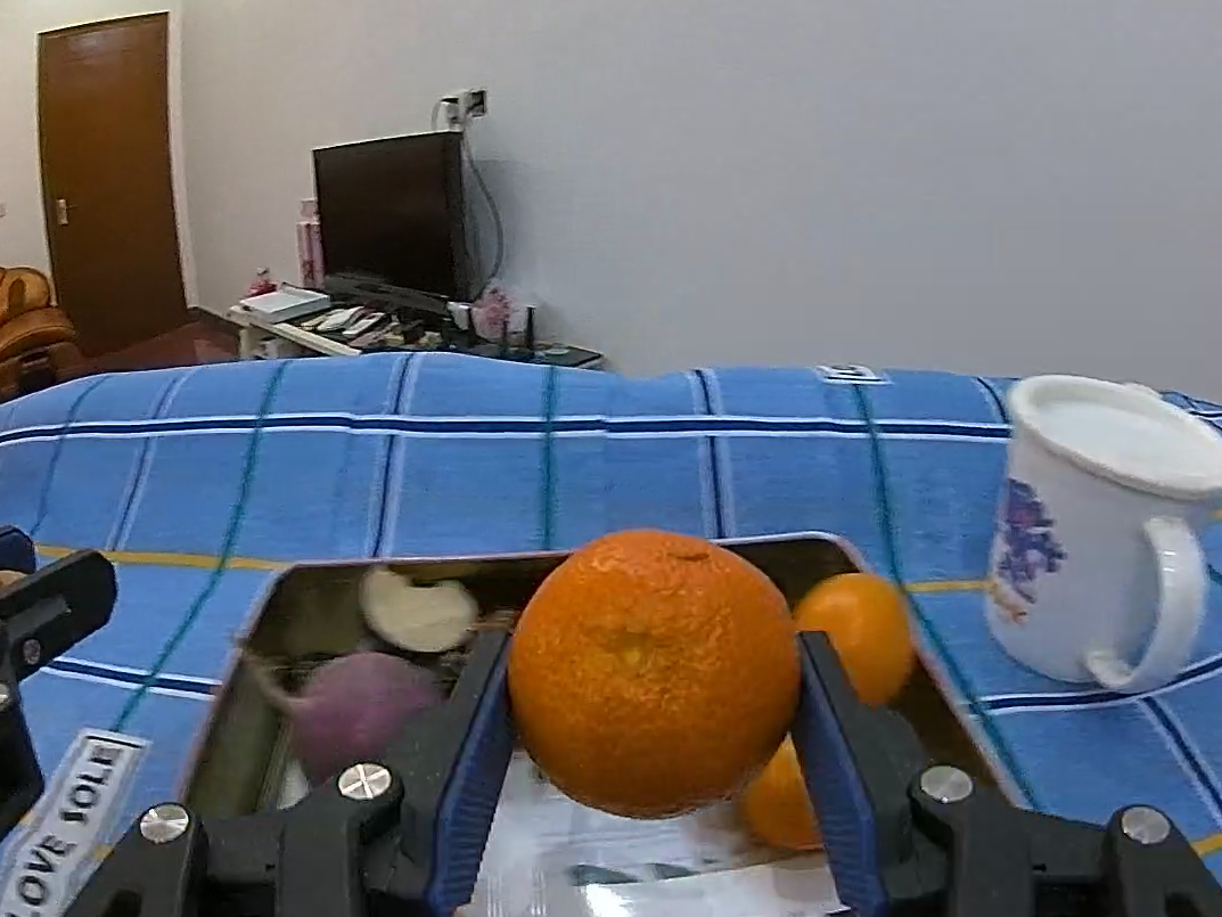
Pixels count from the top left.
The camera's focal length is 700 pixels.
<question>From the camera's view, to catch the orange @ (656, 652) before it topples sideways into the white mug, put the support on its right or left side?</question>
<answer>right</answer>
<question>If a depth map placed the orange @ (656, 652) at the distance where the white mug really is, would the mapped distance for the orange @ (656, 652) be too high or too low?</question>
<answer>too high</answer>
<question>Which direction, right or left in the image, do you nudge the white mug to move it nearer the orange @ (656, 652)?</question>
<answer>left</answer>
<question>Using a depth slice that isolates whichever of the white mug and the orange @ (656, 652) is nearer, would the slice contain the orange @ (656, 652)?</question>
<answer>yes</answer>
